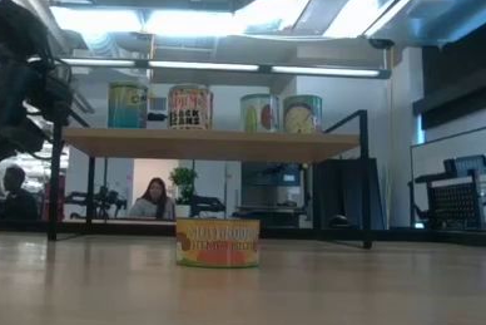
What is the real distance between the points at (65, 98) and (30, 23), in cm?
12.7
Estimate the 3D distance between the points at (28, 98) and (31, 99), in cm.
0.6
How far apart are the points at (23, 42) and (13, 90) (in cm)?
7.8
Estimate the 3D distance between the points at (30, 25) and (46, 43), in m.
0.035
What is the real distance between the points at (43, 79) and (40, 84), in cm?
1.1
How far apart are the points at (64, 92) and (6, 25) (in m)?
0.134
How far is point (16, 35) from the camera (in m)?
0.620
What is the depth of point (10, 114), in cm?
61.5
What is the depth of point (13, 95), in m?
0.617
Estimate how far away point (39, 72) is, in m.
0.678
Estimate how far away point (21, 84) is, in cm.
62.8
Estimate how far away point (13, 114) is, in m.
0.619
